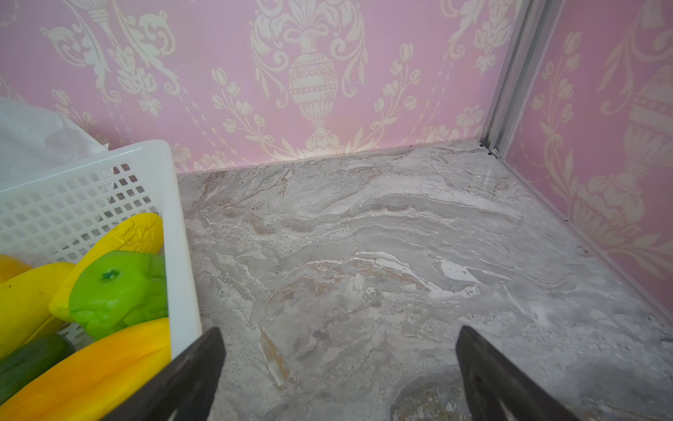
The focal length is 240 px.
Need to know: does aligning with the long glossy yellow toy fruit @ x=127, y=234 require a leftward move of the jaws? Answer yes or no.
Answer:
yes
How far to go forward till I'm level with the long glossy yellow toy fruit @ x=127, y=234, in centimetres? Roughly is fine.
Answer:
13
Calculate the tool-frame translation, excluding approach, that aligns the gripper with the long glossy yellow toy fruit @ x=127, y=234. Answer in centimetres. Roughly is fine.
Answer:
left: 20, down: 4
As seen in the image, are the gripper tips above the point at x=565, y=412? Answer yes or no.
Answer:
yes
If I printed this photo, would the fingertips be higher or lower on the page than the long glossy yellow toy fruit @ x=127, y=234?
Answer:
lower
